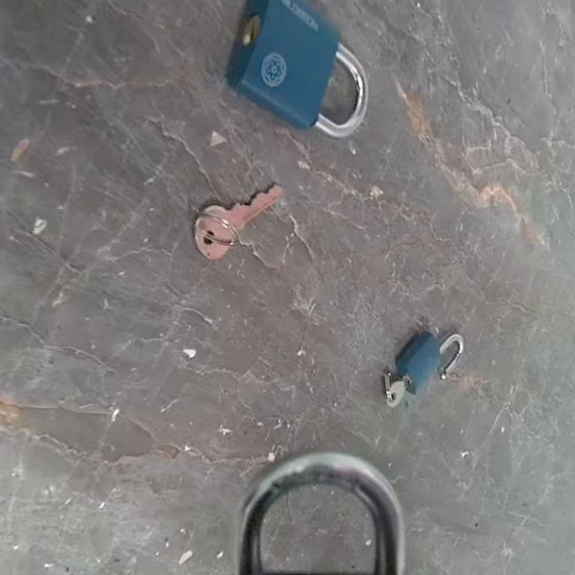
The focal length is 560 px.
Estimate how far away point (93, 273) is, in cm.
18.8
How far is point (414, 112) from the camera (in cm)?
26.8
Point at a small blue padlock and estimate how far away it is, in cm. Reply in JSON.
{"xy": [284, 54], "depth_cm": 19.7}
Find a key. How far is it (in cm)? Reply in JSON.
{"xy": [217, 228], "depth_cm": 21.2}
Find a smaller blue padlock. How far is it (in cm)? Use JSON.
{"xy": [419, 365], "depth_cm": 31.0}
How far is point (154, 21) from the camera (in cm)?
18.0
